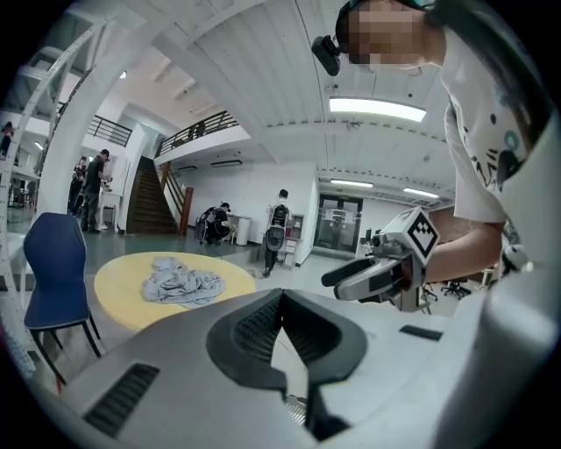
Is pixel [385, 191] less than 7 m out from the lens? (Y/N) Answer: Y
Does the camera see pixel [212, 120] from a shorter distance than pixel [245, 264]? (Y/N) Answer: N
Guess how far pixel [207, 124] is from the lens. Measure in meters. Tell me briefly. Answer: Around 3.55 m.
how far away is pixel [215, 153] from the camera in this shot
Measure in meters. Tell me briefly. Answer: I'd estimate 3.74 m.
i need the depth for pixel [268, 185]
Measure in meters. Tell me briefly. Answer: It's about 3.71 m away.
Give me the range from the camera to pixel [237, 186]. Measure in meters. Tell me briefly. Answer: I'd estimate 4.09 m.
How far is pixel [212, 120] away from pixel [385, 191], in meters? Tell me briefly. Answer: About 6.28 m.
